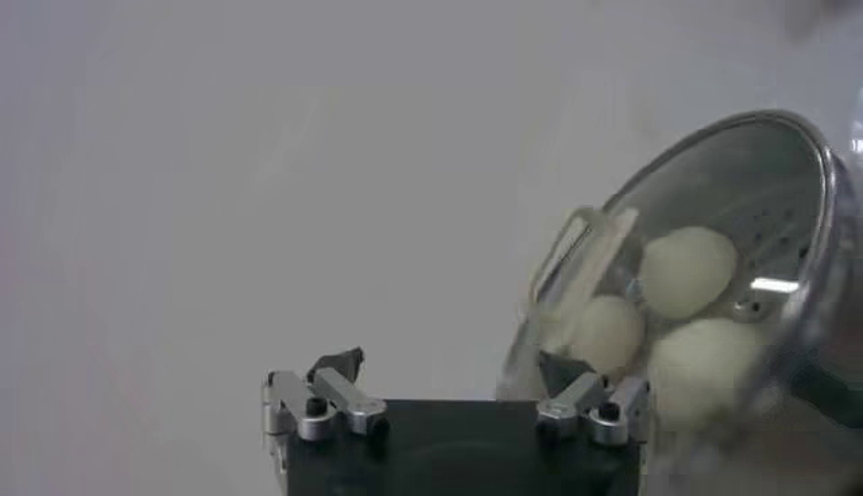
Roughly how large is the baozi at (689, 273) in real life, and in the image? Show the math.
Real span: about 6.8 cm
Edges: (669, 233), (706, 307)
Apparent span = sqrt((706 - 669)^2 + (307 - 233)^2) = 83 px
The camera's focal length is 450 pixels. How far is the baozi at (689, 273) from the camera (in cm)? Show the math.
Depth = focal length * real span / apparent span = 450 * 6.8 / 83 = 36.9 cm
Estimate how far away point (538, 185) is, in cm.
67.0
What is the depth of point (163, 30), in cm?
61.1
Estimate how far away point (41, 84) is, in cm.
58.6
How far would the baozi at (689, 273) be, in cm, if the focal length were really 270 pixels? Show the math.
Depth = focal length * real span / apparent span = 270 * 6.8 / 83 = 22.1 cm
